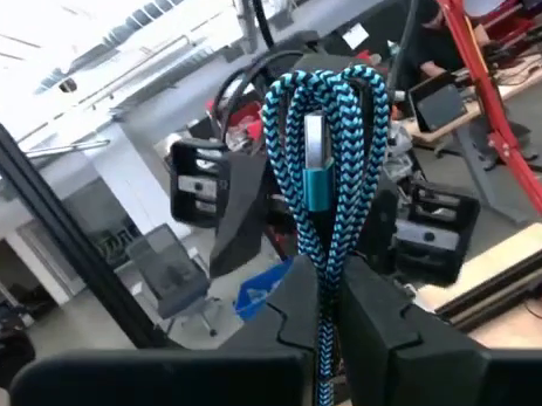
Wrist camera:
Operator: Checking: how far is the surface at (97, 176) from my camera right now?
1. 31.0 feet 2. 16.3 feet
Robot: 2
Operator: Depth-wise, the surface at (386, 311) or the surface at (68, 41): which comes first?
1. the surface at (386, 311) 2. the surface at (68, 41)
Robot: 1
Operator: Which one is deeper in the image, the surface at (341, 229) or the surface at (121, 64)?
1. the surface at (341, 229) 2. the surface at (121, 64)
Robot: 2
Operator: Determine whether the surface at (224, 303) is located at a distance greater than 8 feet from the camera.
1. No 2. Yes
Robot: 2
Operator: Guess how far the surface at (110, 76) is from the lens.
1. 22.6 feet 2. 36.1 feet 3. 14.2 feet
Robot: 3
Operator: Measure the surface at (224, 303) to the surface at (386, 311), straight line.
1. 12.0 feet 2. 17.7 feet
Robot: 1
